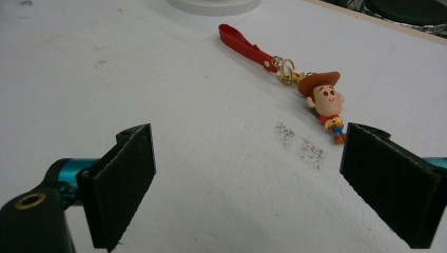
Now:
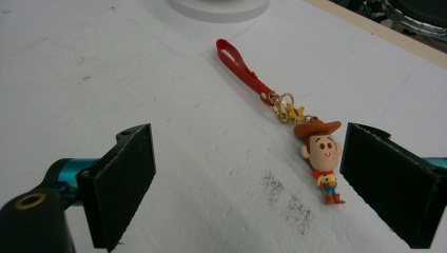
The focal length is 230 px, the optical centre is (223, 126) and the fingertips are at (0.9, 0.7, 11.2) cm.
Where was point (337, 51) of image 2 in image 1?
[327, 31]
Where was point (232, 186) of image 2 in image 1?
[247, 135]
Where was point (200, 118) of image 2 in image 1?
[211, 86]
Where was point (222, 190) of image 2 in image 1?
[239, 139]
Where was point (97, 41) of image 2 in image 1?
[109, 35]
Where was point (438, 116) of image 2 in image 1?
[424, 75]
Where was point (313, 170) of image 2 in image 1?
[320, 117]
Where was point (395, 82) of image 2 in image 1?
[382, 52]
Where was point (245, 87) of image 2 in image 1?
[249, 61]
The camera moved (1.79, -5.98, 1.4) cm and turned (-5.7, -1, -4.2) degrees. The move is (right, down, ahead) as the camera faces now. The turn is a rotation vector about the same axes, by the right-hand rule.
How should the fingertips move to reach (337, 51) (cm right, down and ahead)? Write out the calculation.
Same point in image 1: (327, 31)
Lens distortion: small
Corrected for the turn = (327, 31) rotated by (5.7, 1, 4.2) degrees = (345, 11)
Shift in y = 11 − 51 = -40 px
Pixels from centre = 11 − 126 = -115 px
Depth = (focal length × move down − pixels from centre × move ahead) ÷ shift = (230 × (-5.98) − (-115) × 1.4) ÷ (-40) = (-1375.4 − (-161)) ÷ (-40) = -1214.4 ÷ (-40) = 30.4 cm
Right of the camera ≈ 15.2 cm
Down from the camera ≈ -10.0 cm
From the fingertips = (right, down, depth) − fingertips = (15.2, -10.0, 30.4) − (0.9, 0.7, 11.2) = (14.3, -10.7, 19.2) cm
Between the fingers? no
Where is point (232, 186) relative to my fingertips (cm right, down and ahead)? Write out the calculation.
Same point in image 1: (247, 135)
Lens distortion: small
Corrected for the turn = (247, 135) rotated by (5.7, 1, 4.2) degrees = (251, 114)
Shift in y = 114 − 186 = -72 px
Pixels from centre = 114 − 126 = -12 px
Depth = (focal length × move down − pixels from centre × move ahead) ÷ shift = (230 × (-5.98) − (-12) × 1.4) ÷ (-72) = (-1375.4 − (-16.8)) ÷ (-72) = -1358.6 ÷ (-72) = 18.9 cm
Right of the camera = (x − centre x) × depth ÷ focal length = (232 − 223) × 18.9 ÷ 230 = 0.7 cm
Down from the camera = (y − centre y) × depth ÷ focal length = (186 − 126) × 18.9 ÷ 230 = 4.9 cm
From the fingertips = (right, down, depth) − fingertips = (0.7, 4.9, 18.9) − (0.9, 0.7, 11.2) = (-0.2, 4.2, 7.7) cm
Between the fingers? no
